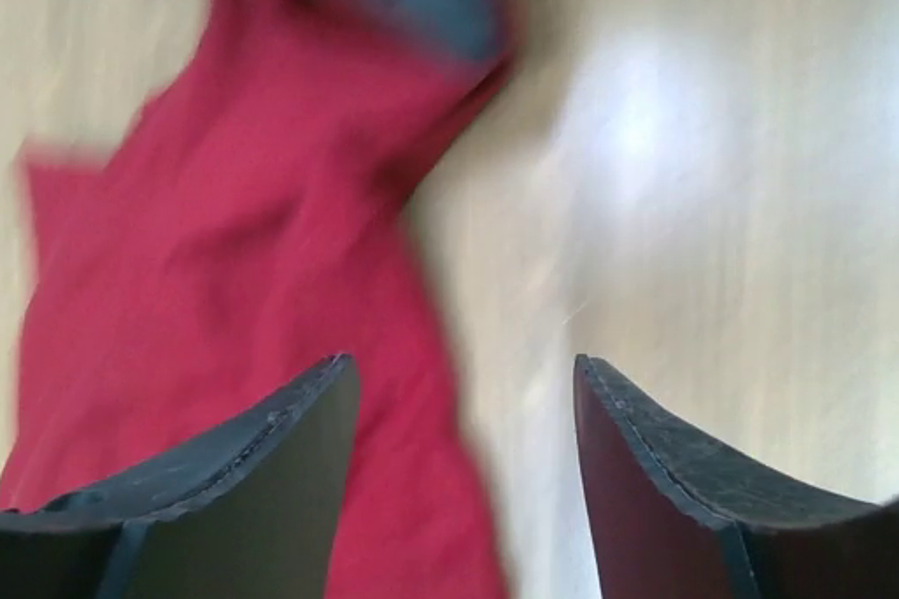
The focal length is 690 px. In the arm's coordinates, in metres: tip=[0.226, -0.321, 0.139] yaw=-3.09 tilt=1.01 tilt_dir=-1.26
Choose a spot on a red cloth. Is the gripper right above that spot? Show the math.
Red cloth: at (233, 249)
Where the gripper would land: (594, 356)
Gap right in the picture ≈ -0.165 m
Gap up in the picture ≈ 0.049 m
Picture right, in the arm's axes = (cos(yaw), sin(yaw)) = (cos(-3.09), sin(-3.09)) = (-0.999, -0.052)
Picture up, in the arm's axes = (-sin(yaw), cos(yaw)) = (0.052, -0.999)
Move = gap right × picture right + gap up × picture up = -0.165 × (-0.999, -0.052) + 0.049 × (0.052, -0.999) = (0.167, -0.040) m
Goal = tip + move = (0.226, -0.321) + (0.167, -0.040) = (0.393, -0.361) m
Distance to move = √(0.167² + (-0.040)²) = 0.172 m
Lined up (within 0.02 m)? 0.172 ≥ 0.02, so no
